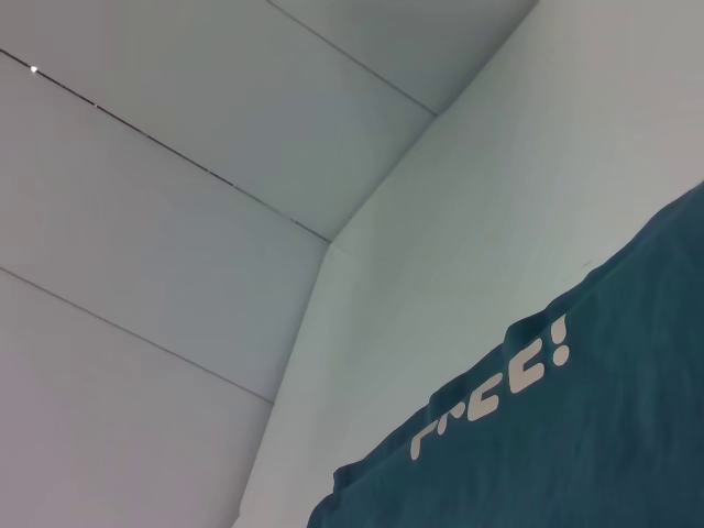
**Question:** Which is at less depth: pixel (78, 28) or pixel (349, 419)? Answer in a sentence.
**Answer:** Between pixel (78, 28) and pixel (349, 419), the one closer to the camera is pixel (349, 419).

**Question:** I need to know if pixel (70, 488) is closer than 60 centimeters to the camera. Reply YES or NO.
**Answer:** NO.

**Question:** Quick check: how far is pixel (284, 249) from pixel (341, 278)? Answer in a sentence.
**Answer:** The actual distance between pixel (284, 249) and pixel (341, 278) is close to 20.2 centimeters.

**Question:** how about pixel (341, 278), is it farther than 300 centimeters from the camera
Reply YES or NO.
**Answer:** NO.

